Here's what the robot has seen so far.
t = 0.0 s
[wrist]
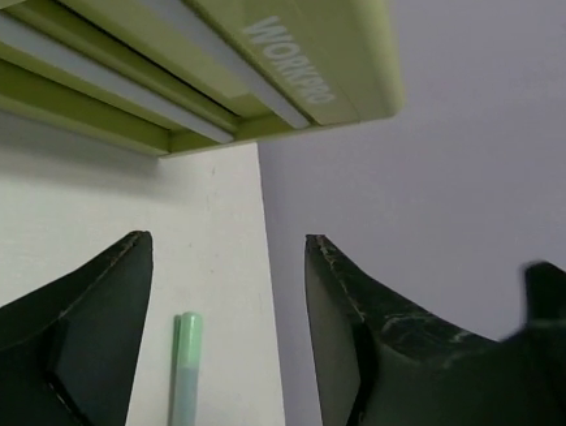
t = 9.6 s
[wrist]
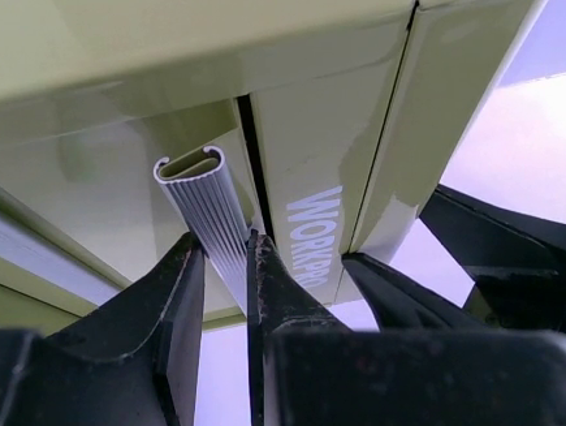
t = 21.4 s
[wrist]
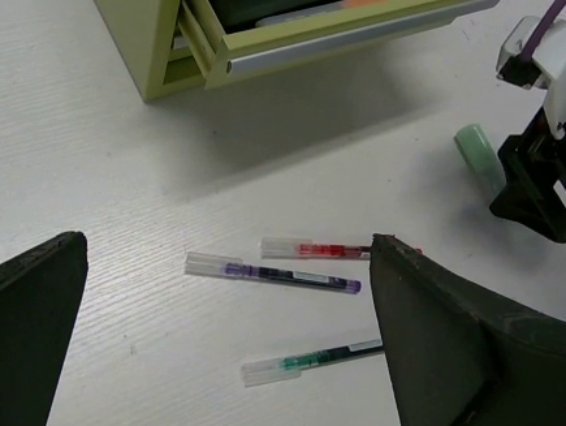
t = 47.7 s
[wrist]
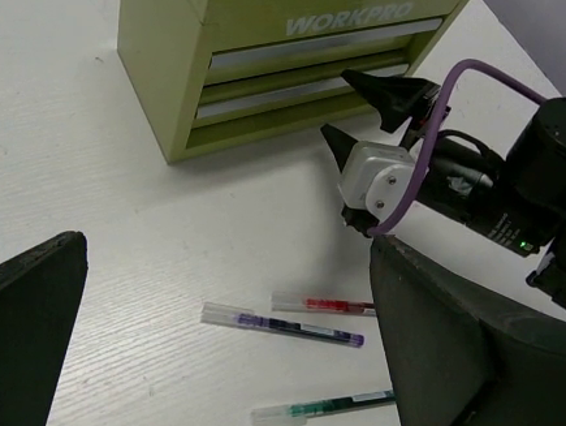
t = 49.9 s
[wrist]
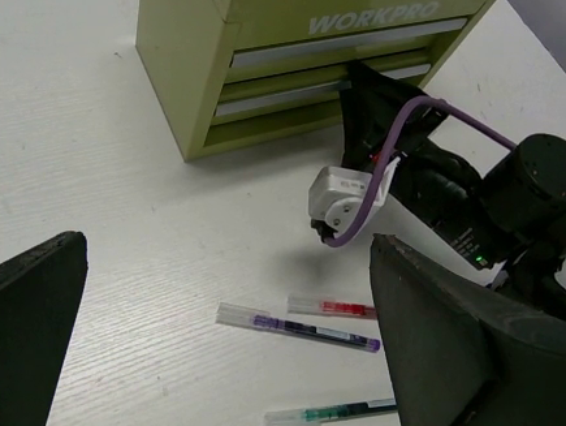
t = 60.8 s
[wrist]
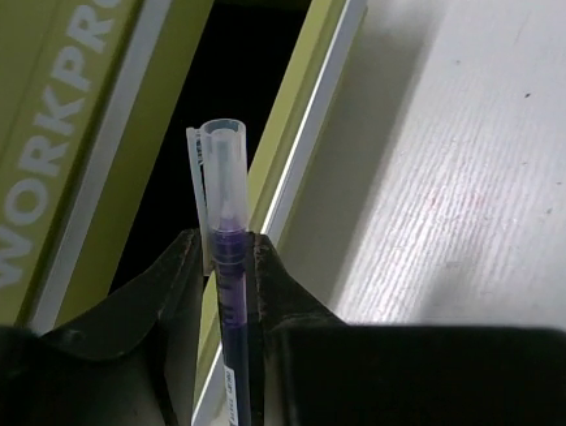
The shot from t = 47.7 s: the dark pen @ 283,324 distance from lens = 43.4 cm
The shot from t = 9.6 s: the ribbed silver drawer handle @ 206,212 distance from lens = 12.2 cm
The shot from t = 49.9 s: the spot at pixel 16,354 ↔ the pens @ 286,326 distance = 33.7 cm
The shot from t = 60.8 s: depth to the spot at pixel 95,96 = 19.0 cm
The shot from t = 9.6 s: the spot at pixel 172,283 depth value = 10.1 cm
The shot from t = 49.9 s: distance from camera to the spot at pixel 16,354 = 10.3 cm
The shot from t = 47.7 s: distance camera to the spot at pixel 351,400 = 42.7 cm
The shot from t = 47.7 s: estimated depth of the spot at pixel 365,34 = 44.1 cm
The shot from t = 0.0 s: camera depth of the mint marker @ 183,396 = 40.8 cm
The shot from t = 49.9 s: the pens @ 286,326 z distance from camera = 42.9 cm
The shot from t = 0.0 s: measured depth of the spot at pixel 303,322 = 73.5 cm
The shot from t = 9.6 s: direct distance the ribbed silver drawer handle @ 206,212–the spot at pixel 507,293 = 19.4 cm
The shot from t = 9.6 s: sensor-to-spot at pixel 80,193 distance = 13.2 cm
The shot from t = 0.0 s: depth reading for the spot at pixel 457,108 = 70.5 cm
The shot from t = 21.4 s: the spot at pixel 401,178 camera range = 48.0 cm
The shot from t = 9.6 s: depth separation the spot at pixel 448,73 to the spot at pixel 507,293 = 15.3 cm
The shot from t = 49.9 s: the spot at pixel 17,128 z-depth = 43.4 cm
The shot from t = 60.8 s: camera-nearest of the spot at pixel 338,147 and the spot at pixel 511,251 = The spot at pixel 511,251
